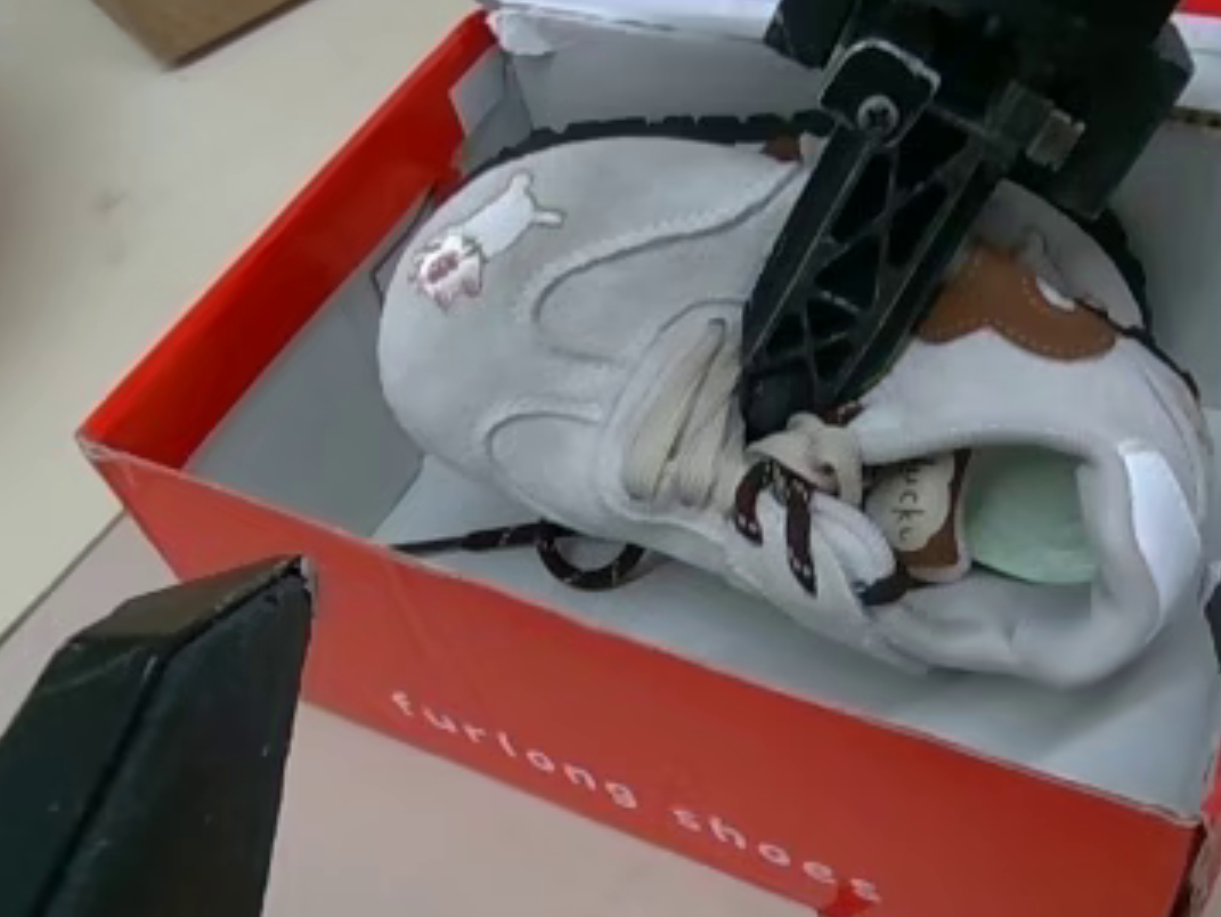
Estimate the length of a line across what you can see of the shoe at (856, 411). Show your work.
Real size ≈ 14.8 cm
Edge pixels: (382, 341), (1207, 463)
Size in the image = √((1207 − 382)² + (463 − 341)²) = 834 px
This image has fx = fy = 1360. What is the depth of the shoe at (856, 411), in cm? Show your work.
Distance = focal length × real size ÷ size in the image = 1360 × 14.8 ÷ 834 = 24.1 cm
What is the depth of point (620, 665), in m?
0.206
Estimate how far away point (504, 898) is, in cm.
26.1
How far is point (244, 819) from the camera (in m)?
0.085
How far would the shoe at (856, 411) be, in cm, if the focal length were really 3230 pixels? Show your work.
Distance = focal length × real size ÷ size in the image = 3230 × 14.8 ÷ 834 = 57.3 cm
